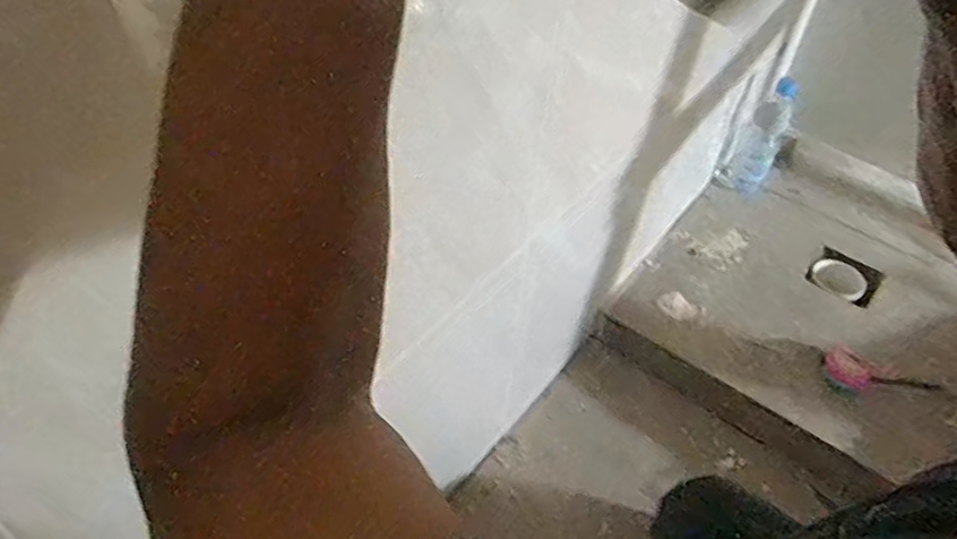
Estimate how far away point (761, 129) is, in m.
1.269
